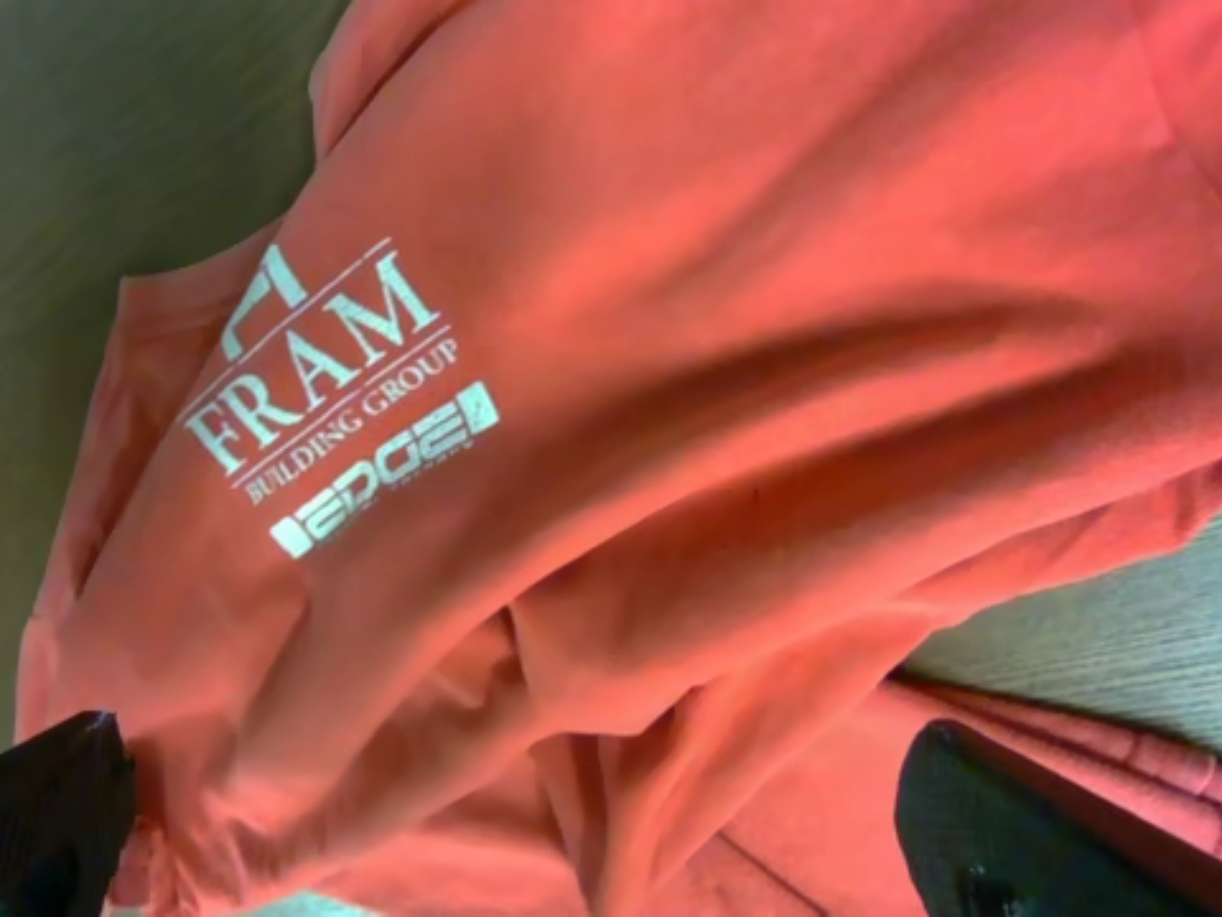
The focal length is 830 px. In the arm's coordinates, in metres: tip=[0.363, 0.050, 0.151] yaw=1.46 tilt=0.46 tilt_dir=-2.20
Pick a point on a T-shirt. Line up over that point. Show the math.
T-shirt: pixel (767, 322)
Where the gripper would land: (730, 485)
Offset right in the image: about 0.006 m
Offset up in the image: about 0.044 m
Image right, in the arm's axes = (cos(yaw), sin(yaw)) = (cos(1.46), sin(1.46)) = (0.111, 0.994)
Image up, in the arm's axes = (-sin(yaw), cos(yaw)) = (-0.994, 0.111)
Move = offset right * image right + offset up * image up = 0.006 * (0.111, 0.994) + 0.044 * (-0.994, 0.111) = (-0.043, 0.011) m
Goal = tip + move = (0.363, 0.050) + (-0.043, 0.011) = (0.320, 0.061) m
Length of the move = sqrt((-0.043)^2 + 0.011^2) = 0.044 m
Lined up already (within 0.02 m)? 0.044 >= 0.02, so no
